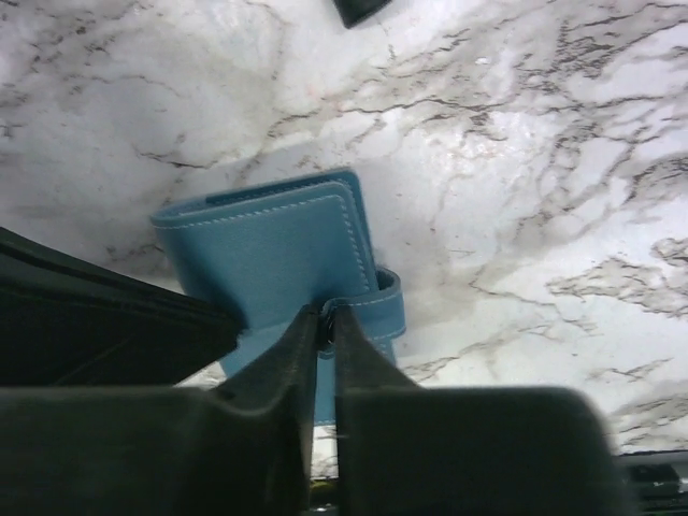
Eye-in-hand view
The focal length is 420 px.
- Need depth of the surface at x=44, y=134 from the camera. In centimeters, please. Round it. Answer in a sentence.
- Seen from the camera, the surface at x=44, y=134 lies at a depth of 15 cm.
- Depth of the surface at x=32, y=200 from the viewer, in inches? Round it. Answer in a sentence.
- The surface at x=32, y=200 lies at roughly 6 in from the camera.
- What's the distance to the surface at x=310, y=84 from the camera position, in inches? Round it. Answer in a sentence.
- From the lens, the surface at x=310, y=84 is about 5 in away.
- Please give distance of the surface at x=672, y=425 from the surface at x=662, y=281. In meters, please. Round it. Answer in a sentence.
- Measured point to point, the surface at x=672, y=425 and the surface at x=662, y=281 are 0.09 m apart.
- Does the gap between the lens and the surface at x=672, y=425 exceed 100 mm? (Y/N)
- Y
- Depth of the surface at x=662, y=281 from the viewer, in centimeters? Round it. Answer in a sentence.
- Relative to the camera, the surface at x=662, y=281 sits at a depth of 17 cm.
